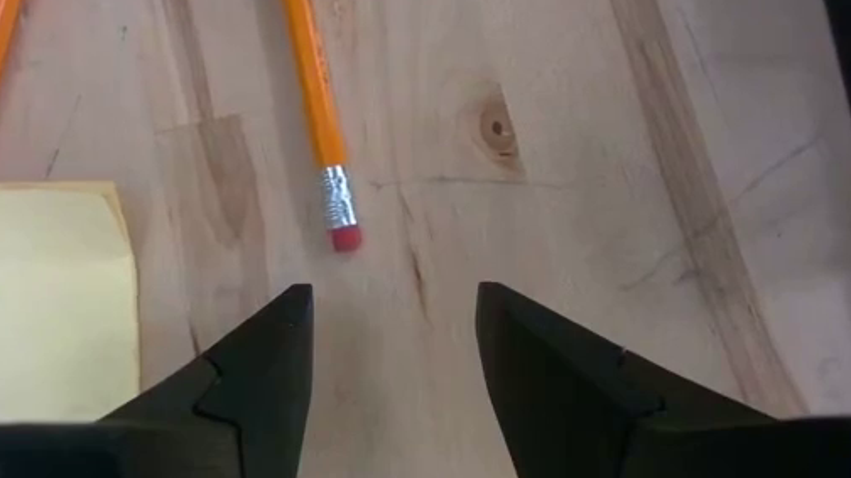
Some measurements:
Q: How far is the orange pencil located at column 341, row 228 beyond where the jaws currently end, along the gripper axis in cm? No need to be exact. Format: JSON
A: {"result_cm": 3}
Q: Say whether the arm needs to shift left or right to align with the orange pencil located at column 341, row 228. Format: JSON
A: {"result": "left"}
